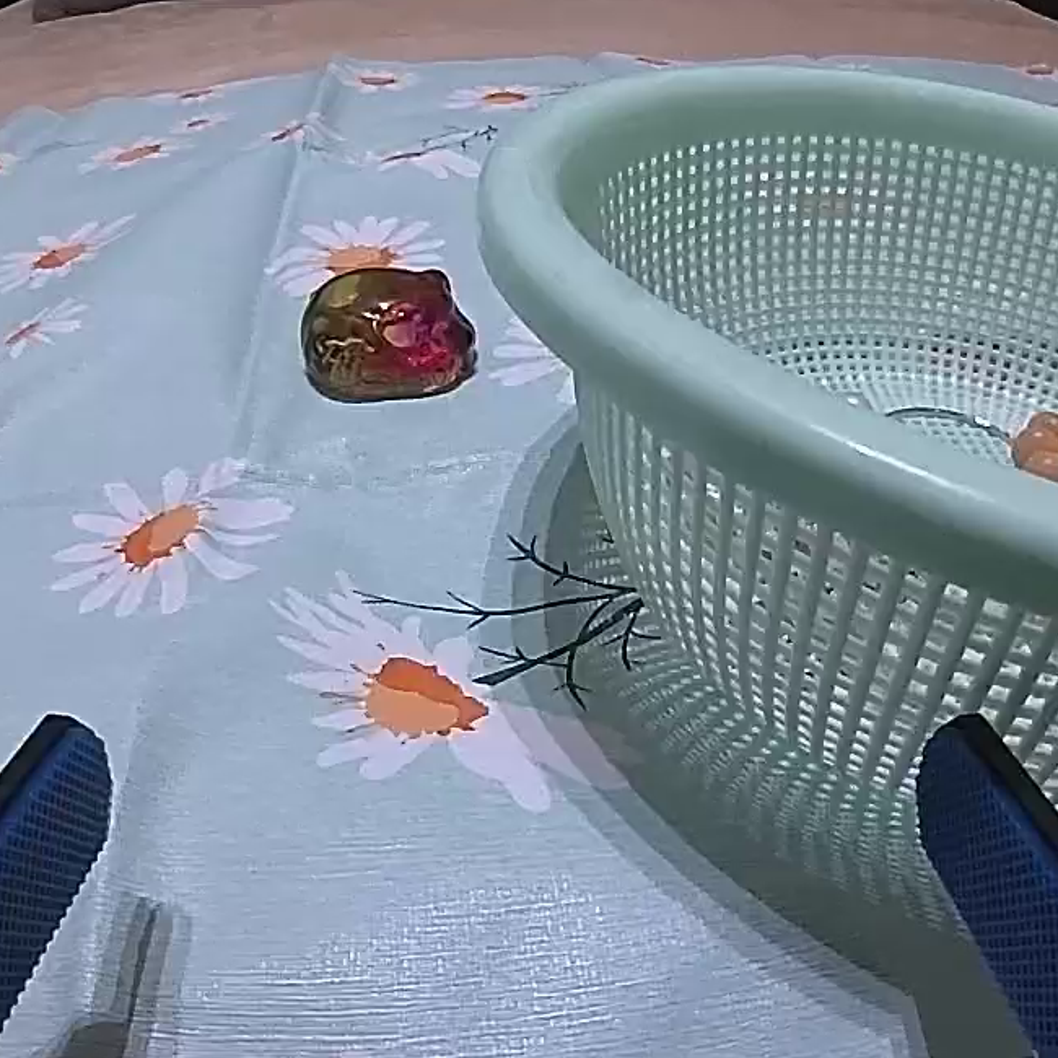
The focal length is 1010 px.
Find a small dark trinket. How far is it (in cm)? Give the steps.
Position in the image: (380, 334)
Edges: (301, 340), (470, 325)
Size in the image = sqrt((470 - 301)^2 + (340 - 325)^2) = 170 px
Real size: about 4.4 cm
Depth = focal length * real size / size in the image = 1010 * 4.4 / 170 = 26.1 cm
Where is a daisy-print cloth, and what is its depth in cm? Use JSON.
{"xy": [479, 1018], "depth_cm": 11.6}
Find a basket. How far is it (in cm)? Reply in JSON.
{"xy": [804, 290], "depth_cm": 24.9}
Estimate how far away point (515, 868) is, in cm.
13.5
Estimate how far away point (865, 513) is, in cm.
9.0
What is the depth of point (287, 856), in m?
0.14
